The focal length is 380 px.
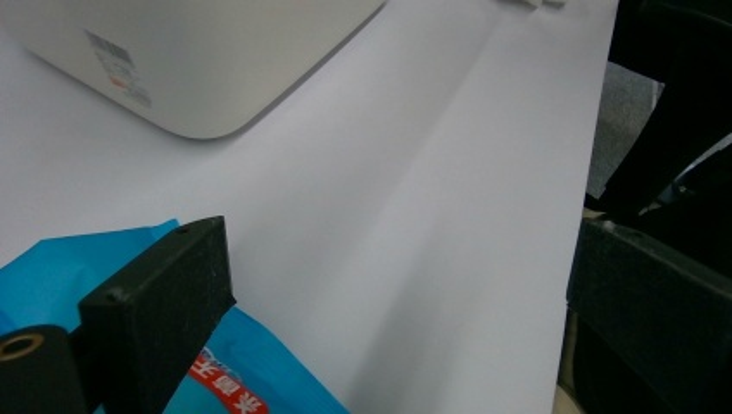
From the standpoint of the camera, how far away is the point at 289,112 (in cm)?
24.2

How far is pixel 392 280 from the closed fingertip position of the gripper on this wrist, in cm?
8.5

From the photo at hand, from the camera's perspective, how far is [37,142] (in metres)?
0.201

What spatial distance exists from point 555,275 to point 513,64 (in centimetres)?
18.5

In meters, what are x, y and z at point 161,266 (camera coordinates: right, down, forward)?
(-0.038, 0.011, 0.069)

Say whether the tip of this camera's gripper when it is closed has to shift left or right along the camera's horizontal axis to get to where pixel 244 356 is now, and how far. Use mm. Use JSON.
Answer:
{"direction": "left", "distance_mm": 52}

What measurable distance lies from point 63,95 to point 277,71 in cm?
13.0

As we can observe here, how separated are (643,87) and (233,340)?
6.231ft

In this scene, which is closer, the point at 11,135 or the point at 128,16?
the point at 128,16

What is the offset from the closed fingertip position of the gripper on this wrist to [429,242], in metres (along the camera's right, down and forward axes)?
(0.025, 0.012, 0.094)

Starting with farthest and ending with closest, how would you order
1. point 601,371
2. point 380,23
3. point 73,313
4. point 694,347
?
1. point 380,23
2. point 601,371
3. point 73,313
4. point 694,347

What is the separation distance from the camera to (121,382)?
62 mm

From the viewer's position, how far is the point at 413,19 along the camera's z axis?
12.62 inches

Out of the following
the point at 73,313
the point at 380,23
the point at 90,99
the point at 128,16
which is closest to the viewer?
the point at 73,313

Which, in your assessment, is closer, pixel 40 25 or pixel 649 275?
pixel 649 275

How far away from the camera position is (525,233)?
220 millimetres

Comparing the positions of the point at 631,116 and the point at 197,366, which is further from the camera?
the point at 631,116

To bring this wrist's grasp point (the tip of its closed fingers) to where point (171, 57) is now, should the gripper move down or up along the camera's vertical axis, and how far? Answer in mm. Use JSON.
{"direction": "up", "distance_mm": 70}

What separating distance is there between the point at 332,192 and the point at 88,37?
134 mm

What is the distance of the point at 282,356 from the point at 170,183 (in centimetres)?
12.1

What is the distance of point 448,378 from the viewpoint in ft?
0.562

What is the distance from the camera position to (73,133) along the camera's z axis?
0.682 ft

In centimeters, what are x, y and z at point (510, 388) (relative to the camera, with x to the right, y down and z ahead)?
(6.7, 8.5, 17.3)

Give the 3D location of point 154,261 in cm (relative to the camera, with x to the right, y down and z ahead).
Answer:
(-4.1, 1.0, 7.2)

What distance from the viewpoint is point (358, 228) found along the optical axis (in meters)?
0.205

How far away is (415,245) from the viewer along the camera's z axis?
0.673 ft

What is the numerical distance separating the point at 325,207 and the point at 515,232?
0.112 meters
